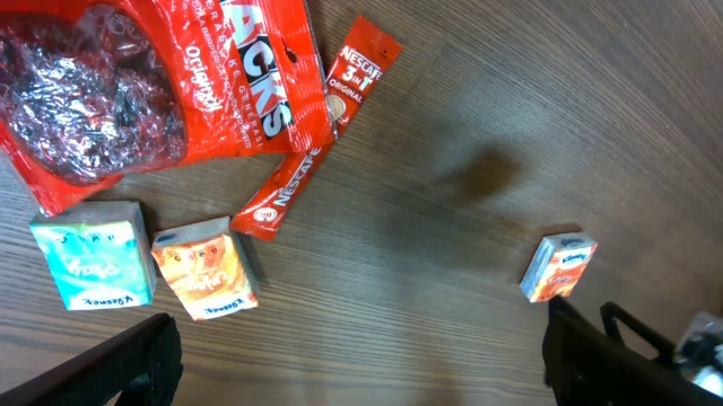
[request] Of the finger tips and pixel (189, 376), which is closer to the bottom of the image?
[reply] pixel (189, 376)
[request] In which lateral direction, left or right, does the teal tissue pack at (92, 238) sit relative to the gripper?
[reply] left
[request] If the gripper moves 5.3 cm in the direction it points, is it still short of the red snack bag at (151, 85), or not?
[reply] yes
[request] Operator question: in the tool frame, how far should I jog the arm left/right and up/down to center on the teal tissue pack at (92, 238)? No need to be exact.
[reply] 16 cm left, 4 cm down
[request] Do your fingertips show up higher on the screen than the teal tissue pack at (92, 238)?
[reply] no
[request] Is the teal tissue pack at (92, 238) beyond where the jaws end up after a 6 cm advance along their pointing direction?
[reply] yes
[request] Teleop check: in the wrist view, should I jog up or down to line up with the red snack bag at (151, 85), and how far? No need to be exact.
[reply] 5 cm up
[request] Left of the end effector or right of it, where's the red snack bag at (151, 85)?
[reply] left
